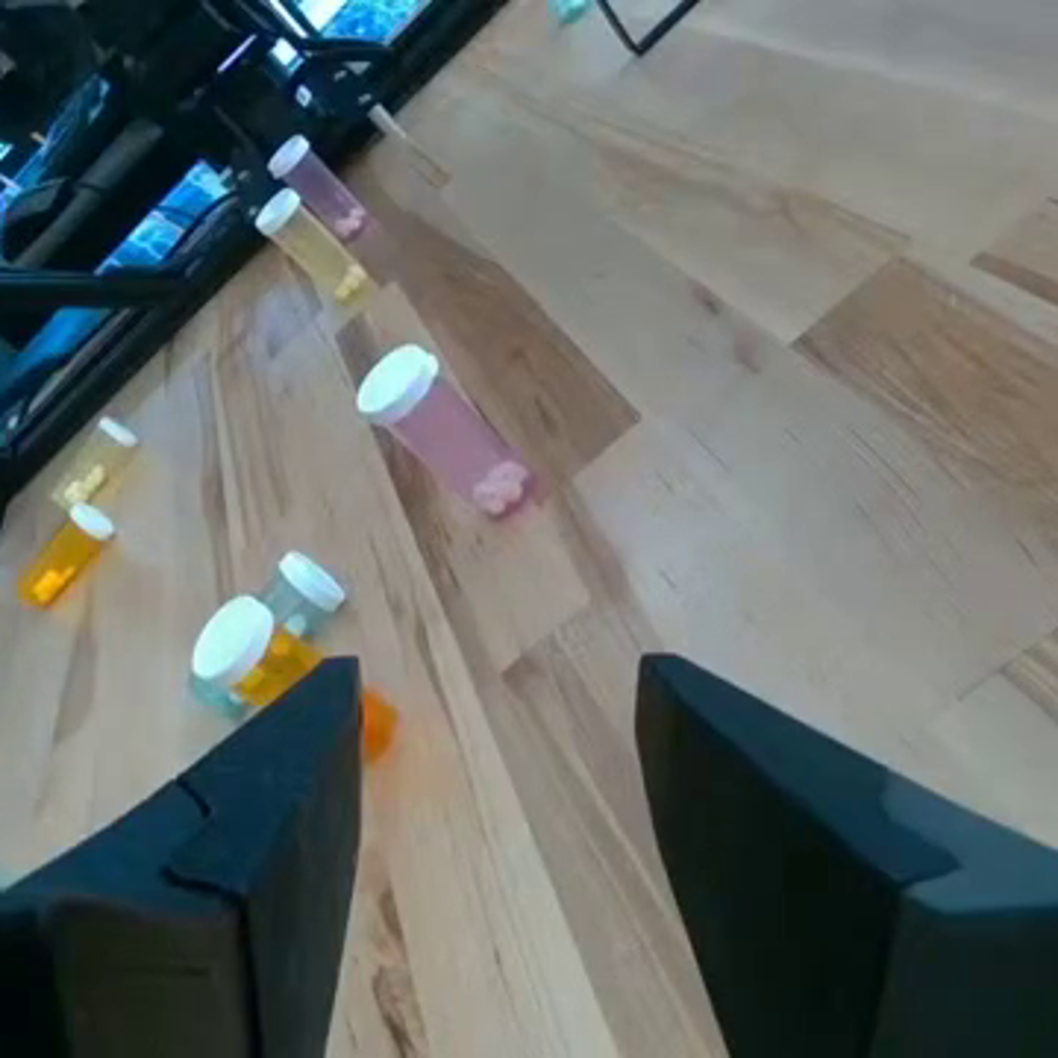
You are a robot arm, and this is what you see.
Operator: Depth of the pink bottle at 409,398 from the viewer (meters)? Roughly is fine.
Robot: I'd say 0.28m.
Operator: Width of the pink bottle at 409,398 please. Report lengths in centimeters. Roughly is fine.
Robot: 2cm
